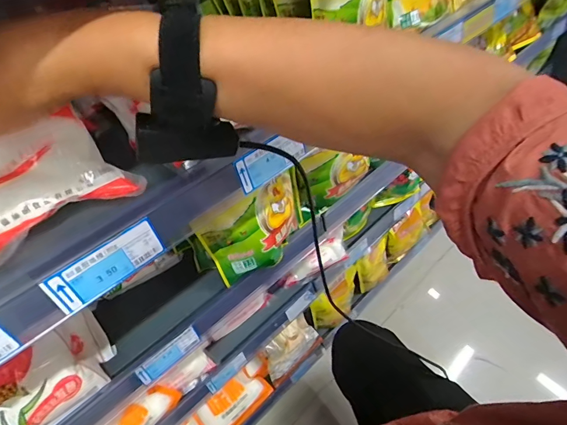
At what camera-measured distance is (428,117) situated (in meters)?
0.212

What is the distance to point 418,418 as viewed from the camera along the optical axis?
50.3 centimetres

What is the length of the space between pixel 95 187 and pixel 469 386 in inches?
46.63

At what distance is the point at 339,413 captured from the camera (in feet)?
3.265

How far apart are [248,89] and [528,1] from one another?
1.013 meters

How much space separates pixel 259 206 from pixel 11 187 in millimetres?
246

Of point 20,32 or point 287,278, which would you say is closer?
point 20,32

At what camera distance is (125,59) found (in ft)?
0.637

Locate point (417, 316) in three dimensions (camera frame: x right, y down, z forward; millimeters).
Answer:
(409, 317, 1128)

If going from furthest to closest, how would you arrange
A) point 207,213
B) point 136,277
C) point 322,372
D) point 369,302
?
point 369,302 → point 322,372 → point 136,277 → point 207,213

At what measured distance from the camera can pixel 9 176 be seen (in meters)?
0.276

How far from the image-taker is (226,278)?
48.3cm

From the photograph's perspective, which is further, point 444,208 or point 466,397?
point 466,397

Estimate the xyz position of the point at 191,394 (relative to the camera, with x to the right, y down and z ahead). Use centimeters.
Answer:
(-16.0, 31.4, 63.8)

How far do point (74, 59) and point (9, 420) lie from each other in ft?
1.214

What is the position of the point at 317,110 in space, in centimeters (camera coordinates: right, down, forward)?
(2.0, -6.0, 21.6)

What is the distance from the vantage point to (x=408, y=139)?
22.0 cm

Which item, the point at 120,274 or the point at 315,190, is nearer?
the point at 120,274

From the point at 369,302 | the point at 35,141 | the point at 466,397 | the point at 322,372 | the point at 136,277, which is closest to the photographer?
the point at 35,141

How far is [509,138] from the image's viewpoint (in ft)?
0.637

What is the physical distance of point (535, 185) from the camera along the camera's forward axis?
0.182 metres

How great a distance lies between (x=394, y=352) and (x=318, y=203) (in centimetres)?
32.6

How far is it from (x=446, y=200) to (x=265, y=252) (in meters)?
0.281
